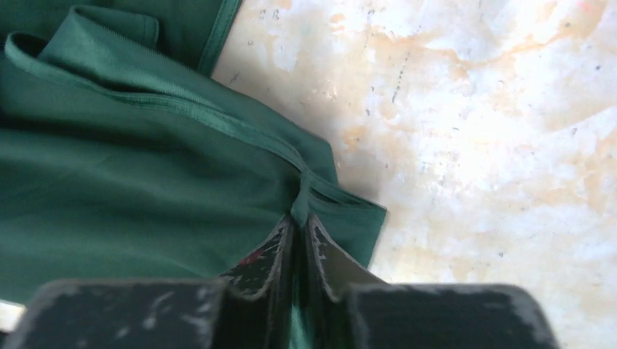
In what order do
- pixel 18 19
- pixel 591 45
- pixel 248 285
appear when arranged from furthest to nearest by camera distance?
1. pixel 18 19
2. pixel 591 45
3. pixel 248 285

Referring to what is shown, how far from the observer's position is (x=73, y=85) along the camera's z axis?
147mm

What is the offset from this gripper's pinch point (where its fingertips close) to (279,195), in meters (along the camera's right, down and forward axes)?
(-0.012, -0.010, 0.019)

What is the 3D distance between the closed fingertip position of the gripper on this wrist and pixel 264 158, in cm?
4.0

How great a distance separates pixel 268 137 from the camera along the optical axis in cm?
15.7

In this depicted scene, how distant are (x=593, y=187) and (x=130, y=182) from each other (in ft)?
0.765

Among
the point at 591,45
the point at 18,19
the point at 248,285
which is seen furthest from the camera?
the point at 18,19

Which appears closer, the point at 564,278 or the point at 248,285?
the point at 248,285

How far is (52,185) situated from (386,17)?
0.186 m

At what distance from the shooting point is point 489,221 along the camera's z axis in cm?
16.9

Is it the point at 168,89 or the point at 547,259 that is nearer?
the point at 168,89

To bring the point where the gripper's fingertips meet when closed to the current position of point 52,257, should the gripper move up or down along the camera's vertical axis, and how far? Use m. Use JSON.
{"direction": "down", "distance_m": 0.020}

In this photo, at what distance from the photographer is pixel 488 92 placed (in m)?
0.151

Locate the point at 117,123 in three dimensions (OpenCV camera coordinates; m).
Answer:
(-0.100, -0.027, 0.162)

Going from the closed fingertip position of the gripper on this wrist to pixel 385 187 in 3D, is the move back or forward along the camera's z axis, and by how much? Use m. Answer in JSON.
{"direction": "forward", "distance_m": 0.024}

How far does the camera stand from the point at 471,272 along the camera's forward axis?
180mm

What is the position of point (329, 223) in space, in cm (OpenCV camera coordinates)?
(1.1, 2.5, 17.0)

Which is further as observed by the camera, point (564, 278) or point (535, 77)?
point (564, 278)

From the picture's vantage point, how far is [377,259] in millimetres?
187

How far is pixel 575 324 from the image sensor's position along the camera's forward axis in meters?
0.179

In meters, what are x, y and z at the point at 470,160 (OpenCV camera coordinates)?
(0.083, -0.008, 0.162)

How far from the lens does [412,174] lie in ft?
0.553

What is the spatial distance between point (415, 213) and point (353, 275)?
10.7 centimetres

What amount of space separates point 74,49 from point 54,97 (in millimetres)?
31

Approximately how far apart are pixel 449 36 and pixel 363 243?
11.3cm

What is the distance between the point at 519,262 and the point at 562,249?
0.022 m

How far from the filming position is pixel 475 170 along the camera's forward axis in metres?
0.163
